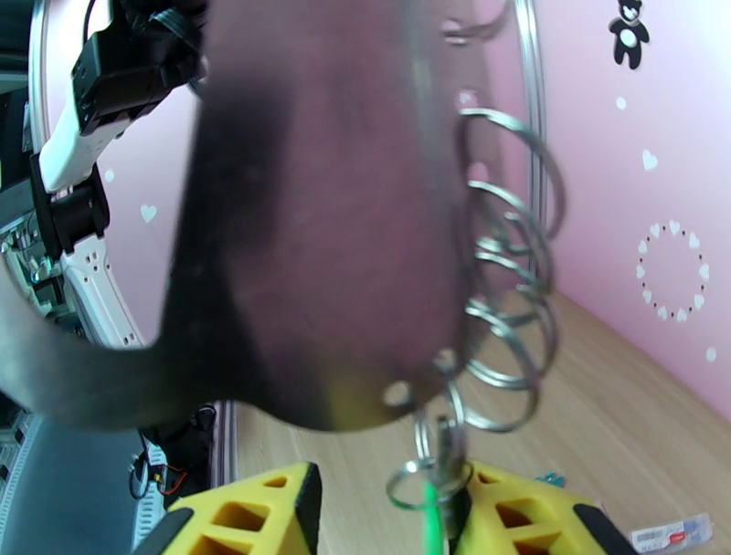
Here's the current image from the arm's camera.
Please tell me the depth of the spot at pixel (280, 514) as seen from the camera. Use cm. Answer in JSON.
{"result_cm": 6.5}
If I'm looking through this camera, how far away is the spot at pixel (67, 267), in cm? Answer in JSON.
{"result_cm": 30.6}
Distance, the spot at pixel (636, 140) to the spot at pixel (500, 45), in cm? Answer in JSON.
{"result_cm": 37.9}
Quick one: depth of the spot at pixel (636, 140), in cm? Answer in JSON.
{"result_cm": 51.9}
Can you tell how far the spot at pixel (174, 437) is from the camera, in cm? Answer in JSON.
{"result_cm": 42.5}
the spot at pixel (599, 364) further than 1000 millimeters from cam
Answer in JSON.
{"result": false}
